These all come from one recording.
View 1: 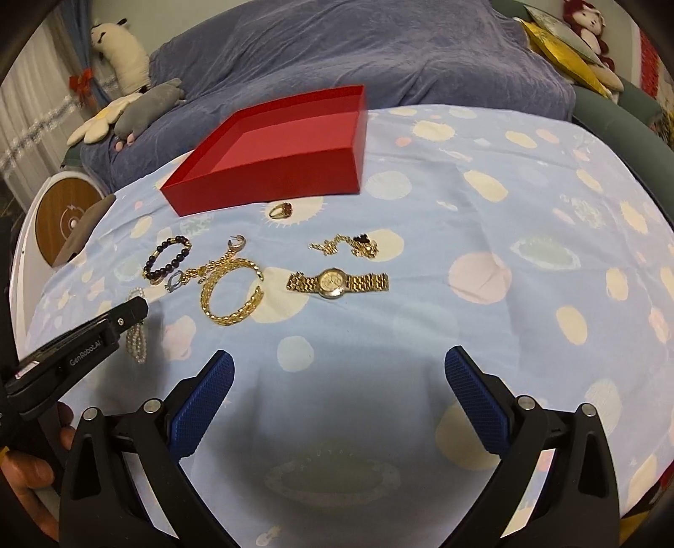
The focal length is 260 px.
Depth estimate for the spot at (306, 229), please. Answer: 0.225 meters.
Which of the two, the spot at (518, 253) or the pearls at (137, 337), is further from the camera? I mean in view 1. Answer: The spot at (518, 253).
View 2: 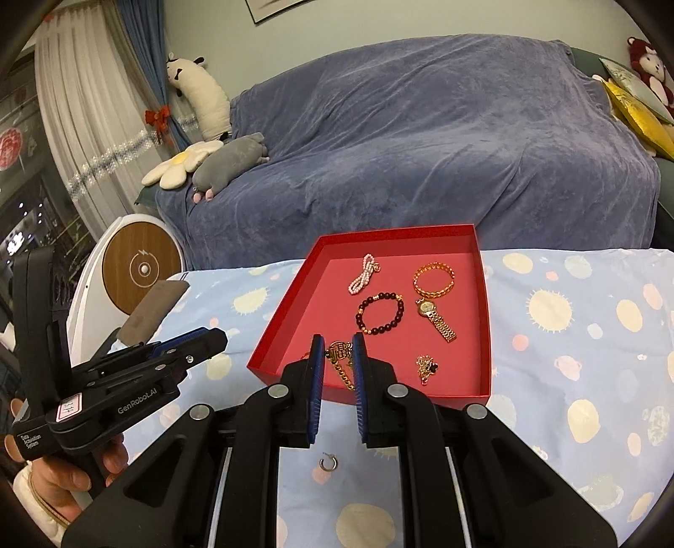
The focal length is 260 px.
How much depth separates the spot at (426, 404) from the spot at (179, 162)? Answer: 1.050 meters.
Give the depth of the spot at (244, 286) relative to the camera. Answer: 0.455 meters.
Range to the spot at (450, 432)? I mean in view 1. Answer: 0.113 meters.
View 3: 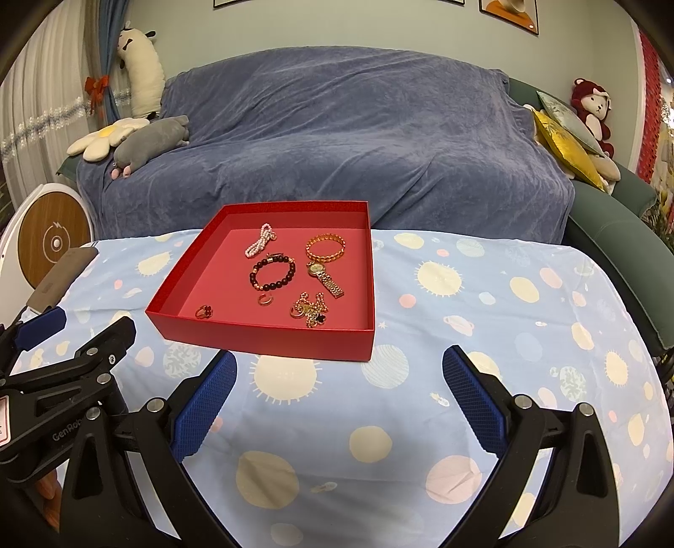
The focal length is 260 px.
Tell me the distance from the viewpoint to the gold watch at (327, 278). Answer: 0.316 meters.
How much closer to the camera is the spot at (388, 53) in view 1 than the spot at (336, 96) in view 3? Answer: 0.239 meters.
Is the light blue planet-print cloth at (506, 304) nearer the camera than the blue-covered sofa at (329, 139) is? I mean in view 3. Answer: Yes.
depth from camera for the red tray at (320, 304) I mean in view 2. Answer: 0.367 meters.
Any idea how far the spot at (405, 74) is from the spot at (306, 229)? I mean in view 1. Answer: 0.766 meters.
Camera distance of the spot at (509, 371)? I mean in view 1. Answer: 0.124 meters.
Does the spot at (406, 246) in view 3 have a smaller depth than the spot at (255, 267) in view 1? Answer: No.
